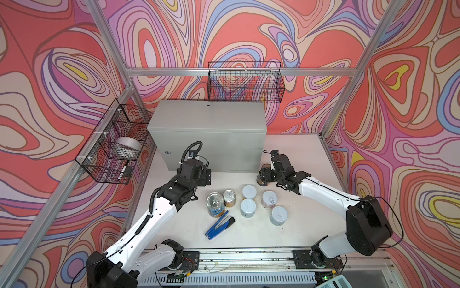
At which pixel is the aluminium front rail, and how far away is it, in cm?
(220, 268), 73.4 cm
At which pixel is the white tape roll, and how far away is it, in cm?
(124, 147), 70.4 cm
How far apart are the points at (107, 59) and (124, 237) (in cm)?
80.1
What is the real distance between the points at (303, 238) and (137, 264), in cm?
69.2
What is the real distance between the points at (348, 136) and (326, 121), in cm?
24.3
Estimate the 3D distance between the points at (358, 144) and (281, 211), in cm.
55.2
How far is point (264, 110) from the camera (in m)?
1.15
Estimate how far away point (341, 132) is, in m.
1.08
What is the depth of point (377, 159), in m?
0.81
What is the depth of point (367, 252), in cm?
44.0
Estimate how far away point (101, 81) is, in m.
0.76
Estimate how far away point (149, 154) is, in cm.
118.1
